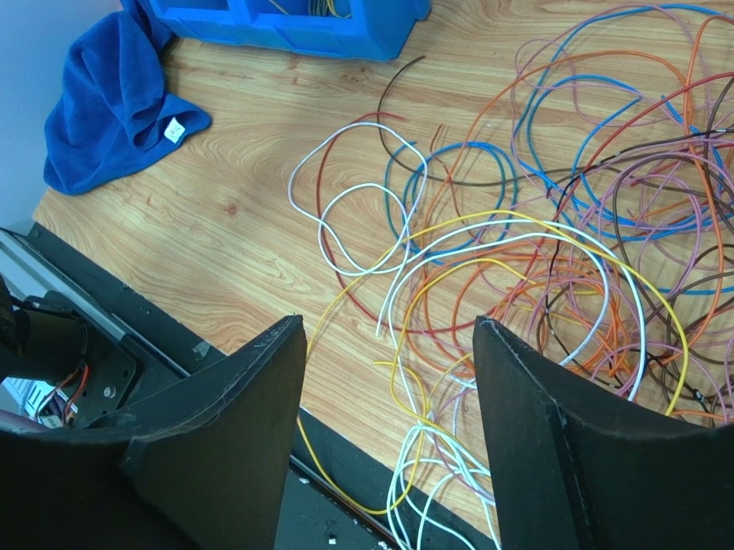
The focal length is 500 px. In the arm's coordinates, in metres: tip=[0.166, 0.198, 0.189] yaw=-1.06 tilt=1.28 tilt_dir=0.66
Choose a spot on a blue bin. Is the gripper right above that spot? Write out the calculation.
Blue bin: pixel (366, 35)
Going straight down, the gripper lands at: (519, 396)
Offset right in the image: about -0.080 m
Offset up in the image: about 0.274 m
Image right, in the arm's axes = (cos(yaw), sin(yaw)) = (cos(-1.06), sin(-1.06)) = (0.489, -0.872)
Image up, in the arm's axes = (-sin(yaw), cos(yaw)) = (0.872, 0.489)
Move = offset right * image right + offset up * image up = -0.080 * (0.489, -0.872) + 0.274 * (0.872, 0.489) = (0.200, 0.204) m
New position = tip + move = (0.166, 0.198) + (0.200, 0.204) = (0.366, 0.402) m
Distance to move = sqrt(0.200^2 + 0.204^2) = 0.286 m
Lined up (within 0.02 m)? 0.286 >= 0.02, so no
